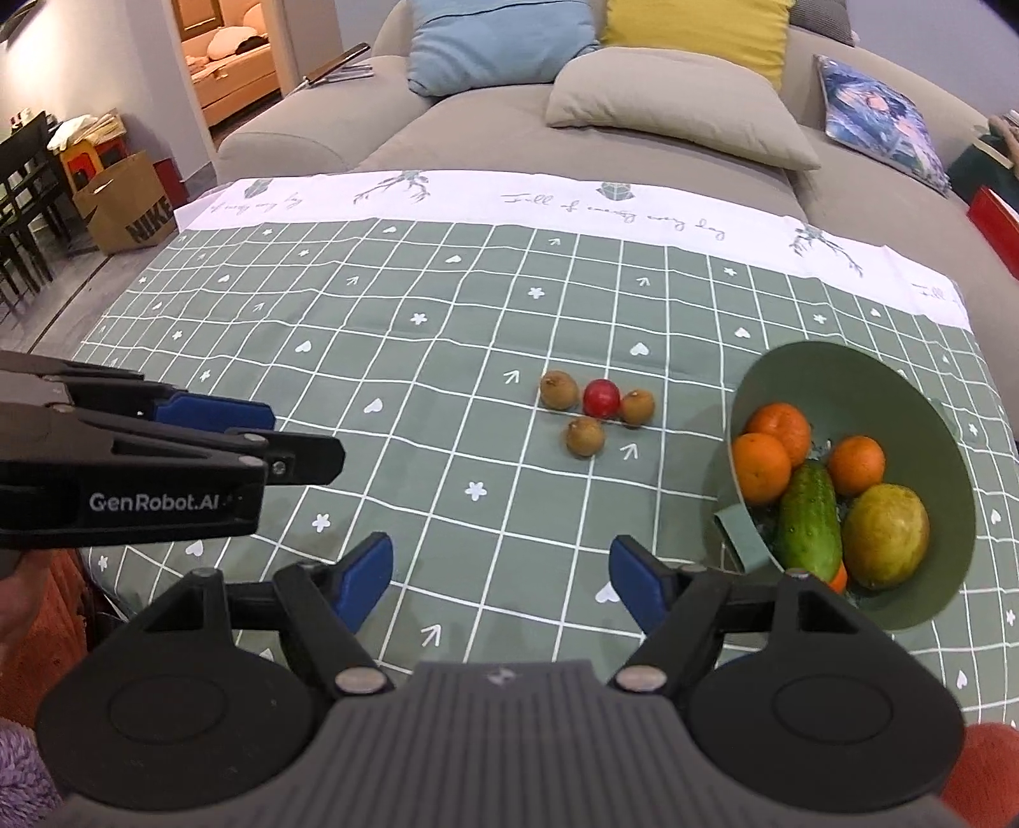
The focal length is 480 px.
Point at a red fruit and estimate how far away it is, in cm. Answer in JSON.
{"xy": [599, 395], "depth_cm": 32.7}
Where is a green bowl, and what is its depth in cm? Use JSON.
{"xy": [847, 392], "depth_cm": 27.7}
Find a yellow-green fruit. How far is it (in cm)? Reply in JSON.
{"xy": [886, 530], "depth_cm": 21.3}
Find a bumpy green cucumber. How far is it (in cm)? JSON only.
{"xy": [808, 539], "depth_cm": 18.4}
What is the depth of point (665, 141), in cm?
62.6
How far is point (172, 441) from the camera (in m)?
0.10
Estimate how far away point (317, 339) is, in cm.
40.4
